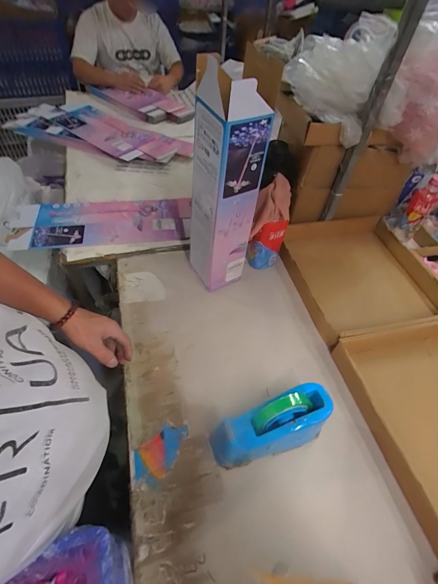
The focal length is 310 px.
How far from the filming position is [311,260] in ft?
3.072

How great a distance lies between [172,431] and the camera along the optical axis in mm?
565

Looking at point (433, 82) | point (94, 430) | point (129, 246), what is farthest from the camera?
point (129, 246)

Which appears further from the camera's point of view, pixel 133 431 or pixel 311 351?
pixel 311 351

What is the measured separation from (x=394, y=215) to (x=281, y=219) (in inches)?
20.35

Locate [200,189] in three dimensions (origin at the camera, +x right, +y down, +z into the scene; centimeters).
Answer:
(-3.7, -20.8, 62.9)

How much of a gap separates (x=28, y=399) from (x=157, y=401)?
35.4cm

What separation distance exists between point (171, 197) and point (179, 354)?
23.48 inches

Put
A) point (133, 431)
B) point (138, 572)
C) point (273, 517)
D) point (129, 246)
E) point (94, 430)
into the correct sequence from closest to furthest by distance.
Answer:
point (94, 430)
point (138, 572)
point (273, 517)
point (133, 431)
point (129, 246)

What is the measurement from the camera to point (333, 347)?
2.289 ft

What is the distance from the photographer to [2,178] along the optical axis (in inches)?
43.74

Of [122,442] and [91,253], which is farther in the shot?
[91,253]

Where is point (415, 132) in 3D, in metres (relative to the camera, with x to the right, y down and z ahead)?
(0.454, -0.368, 0.719)

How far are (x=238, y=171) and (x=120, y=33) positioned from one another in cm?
176.6

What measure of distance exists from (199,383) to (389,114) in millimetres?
734

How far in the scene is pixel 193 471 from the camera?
52.9 centimetres

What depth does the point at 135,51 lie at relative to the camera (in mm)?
1753

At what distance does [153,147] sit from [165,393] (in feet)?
3.268

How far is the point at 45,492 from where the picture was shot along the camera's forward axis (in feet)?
0.912

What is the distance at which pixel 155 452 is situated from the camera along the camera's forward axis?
542mm

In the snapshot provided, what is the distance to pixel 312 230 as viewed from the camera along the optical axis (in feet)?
3.043

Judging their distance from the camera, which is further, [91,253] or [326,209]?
[326,209]

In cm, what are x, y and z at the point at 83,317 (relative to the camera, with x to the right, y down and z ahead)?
(-21.2, 4.1, 48.8)
